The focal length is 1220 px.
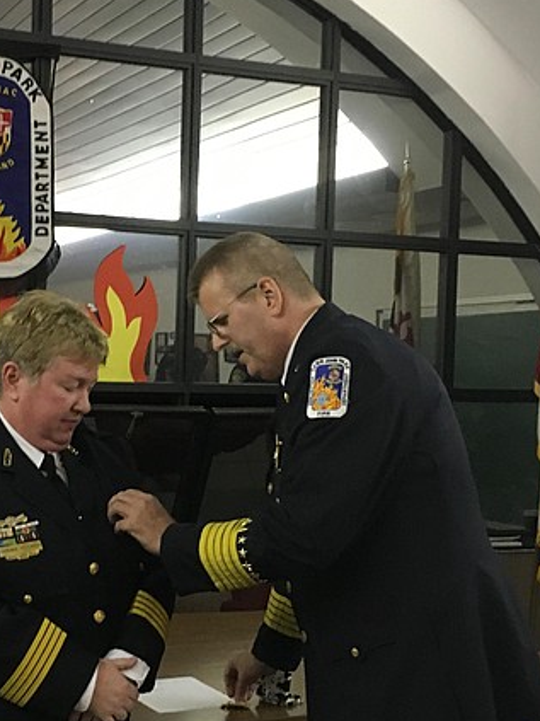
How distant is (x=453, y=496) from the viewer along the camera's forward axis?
7.07ft

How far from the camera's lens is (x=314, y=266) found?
598cm

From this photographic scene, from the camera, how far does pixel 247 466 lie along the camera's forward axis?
18.9 feet

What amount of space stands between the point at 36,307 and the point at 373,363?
594mm

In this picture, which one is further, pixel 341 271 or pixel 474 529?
pixel 341 271

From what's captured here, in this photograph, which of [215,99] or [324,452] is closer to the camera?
[324,452]

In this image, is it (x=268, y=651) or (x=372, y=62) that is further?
(x=372, y=62)

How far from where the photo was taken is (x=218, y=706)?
285 cm

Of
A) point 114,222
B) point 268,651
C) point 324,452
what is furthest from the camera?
point 114,222

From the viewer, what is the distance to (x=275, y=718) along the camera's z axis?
2.76 metres

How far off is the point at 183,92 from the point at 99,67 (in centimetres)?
41

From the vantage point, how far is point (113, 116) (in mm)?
5512

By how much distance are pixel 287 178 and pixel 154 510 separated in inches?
153

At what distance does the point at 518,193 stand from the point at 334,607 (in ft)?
15.0

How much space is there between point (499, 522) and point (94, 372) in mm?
4604

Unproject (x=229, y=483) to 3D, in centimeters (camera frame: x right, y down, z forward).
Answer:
(-19, 58, 572)

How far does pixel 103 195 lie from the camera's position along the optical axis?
5459 millimetres

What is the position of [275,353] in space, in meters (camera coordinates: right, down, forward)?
(0.01, -0.01, 2.24)

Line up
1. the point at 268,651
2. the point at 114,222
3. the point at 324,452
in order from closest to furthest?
the point at 324,452
the point at 268,651
the point at 114,222

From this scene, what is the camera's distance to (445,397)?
2255mm

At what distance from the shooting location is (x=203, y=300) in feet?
7.40

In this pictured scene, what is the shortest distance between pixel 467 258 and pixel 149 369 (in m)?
1.87

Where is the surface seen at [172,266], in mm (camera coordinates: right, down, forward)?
(-450, -430, 5634)
